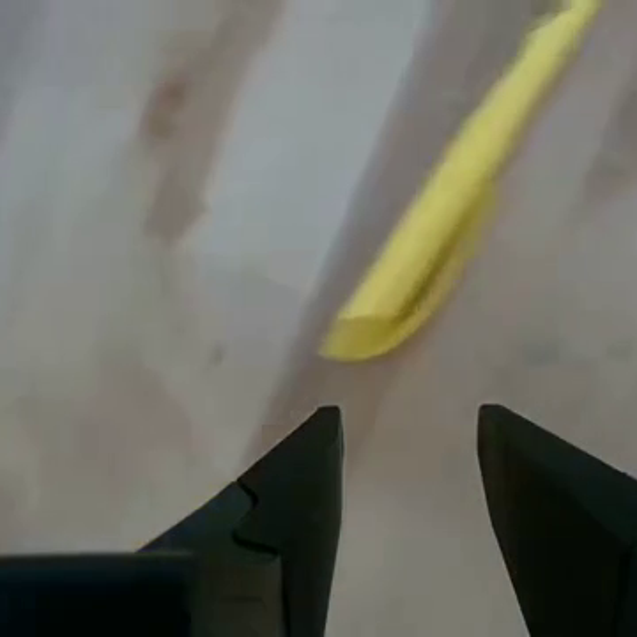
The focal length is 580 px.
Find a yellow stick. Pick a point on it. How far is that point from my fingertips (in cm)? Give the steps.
Where the fingertips would meet: at (404, 424), depth ≈ 11.0 cm
Yellow stick: at (462, 195), depth ≈ 13.7 cm
Ahead = object depth - fingertip depth = 13.7 - 11.0 = 2.7 cm
Right of the fingertips ≈ 1.7 cm
Down from the fingertips ≈ -5.0 cm
Distance = √(ahead² + right² + down²) = √(2.7² + 1.7² + (-5.0)²) = 5.9 cm
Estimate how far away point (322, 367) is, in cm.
14.6
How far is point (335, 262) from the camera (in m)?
0.14
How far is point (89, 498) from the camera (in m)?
0.16
